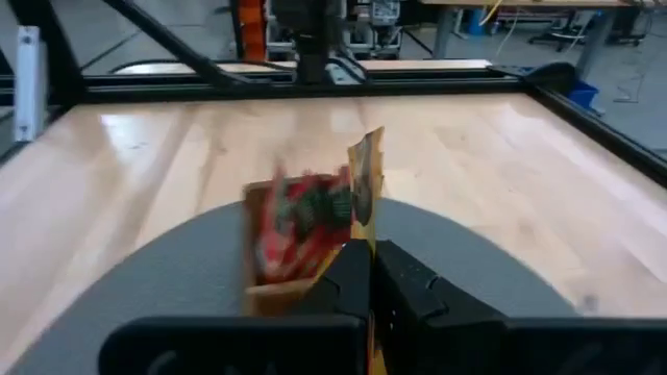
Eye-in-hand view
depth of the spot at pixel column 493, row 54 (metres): 3.064
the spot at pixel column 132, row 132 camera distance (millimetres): 433
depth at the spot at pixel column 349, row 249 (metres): 0.092
